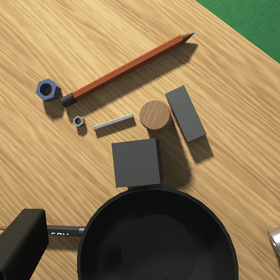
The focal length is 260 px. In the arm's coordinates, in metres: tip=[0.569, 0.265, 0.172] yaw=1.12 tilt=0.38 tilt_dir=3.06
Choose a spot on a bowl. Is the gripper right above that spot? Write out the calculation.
Bowl: at (155, 239)
Where the gripper would land: (173, 194)
Error right in the picture ≈ -0.017 m
Error up in the picture ≈ -0.046 m
Picture right, in the arm's axes = (cos(yaw), sin(yaw)) = (cos(1.12), sin(1.12)) = (0.436, 0.900)
Picture up, in the arm's axes = (-sin(yaw), cos(yaw)) = (-0.900, 0.436)
Move = error right × picture right + error up × picture up = -0.017 × (0.436, 0.900) + (-0.046) × (-0.900, 0.436) = (0.034, -0.035) m
Target = tip + move = (0.569, 0.265) + (0.034, -0.035) = (0.603, 0.230) m
Length of the move = √(0.034² + (-0.035)²) = 0.049 m
Lined up (within 0.02 m)? 0.049 ≥ 0.02, so no
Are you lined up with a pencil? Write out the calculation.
Pencil: at (58, 230)
Where the gripper would land: (173, 194)
Error right in the picture ≈ -0.109 m
Error up in the picture ≈ -0.042 m
Picture right, in the arm's axes = (cos(yaw), sin(yaw)) = (cos(1.12), sin(1.12)) = (0.436, 0.900)
Picture up, in the arm's axes = (-sin(yaw), cos(yaw)) = (-0.900, 0.436)
Move = error right × picture right + error up × picture up = -0.109 × (0.436, 0.900) + (-0.042) × (-0.900, 0.436) = (-0.010, -0.116) m
Target = tip + move = (0.569, 0.265) + (-0.010, -0.116) = (0.559, 0.149) m
Length of the move = √((-0.010)² + (-0.116)²) = 0.116 m
Lined up (within 0.02 m)? 0.116 ≥ 0.02, so no
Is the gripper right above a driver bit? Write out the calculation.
Driver bit: at (113, 122)
Where the gripper would land: (173, 194)
Error right in the picture ≈ -0.059 m
Error up in the picture ≈ 0.062 m
Picture right, in the arm's axes = (cos(yaw), sin(yaw)) = (cos(1.12), sin(1.12)) = (0.436, 0.900)
Picture up, in the arm's axes = (-sin(yaw), cos(yaw)) = (-0.900, 0.436)
Move = error right × picture right + error up × picture up = -0.059 × (0.436, 0.900) + 0.062 × (-0.900, 0.436) = (-0.082, -0.026) m
Target = tip + move = (0.569, 0.265) + (-0.082, -0.026) = (0.487, 0.239) m
Length of the move = √((-0.082)² + (-0.026)²) = 0.086 m
Lined up (within 0.02 m)? 0.086 ≥ 0.02, so no
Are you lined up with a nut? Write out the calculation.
Nut: at (76, 120)
Where the gripper would land: (173, 194)
Error right in the picture ≈ -0.098 m
Error up in the picture ≈ 0.064 m
Picture right, in the arm's axes = (cos(yaw), sin(yaw)) = (cos(1.12), sin(1.12)) = (0.436, 0.900)
Picture up, in the arm's axes = (-sin(yaw), cos(yaw)) = (-0.900, 0.436)
Move = error right × picture right + error up × picture up = -0.098 × (0.436, 0.900) + 0.064 × (-0.900, 0.436) = (-0.100, -0.060) m
Target = tip + move = (0.569, 0.265) + (-0.100, -0.060) = (0.469, 0.205) m
Length of the move = √((-0.100)² + (-0.060)²) = 0.117 m
Lined up (within 0.02 m)? 0.117 ≥ 0.02, so no
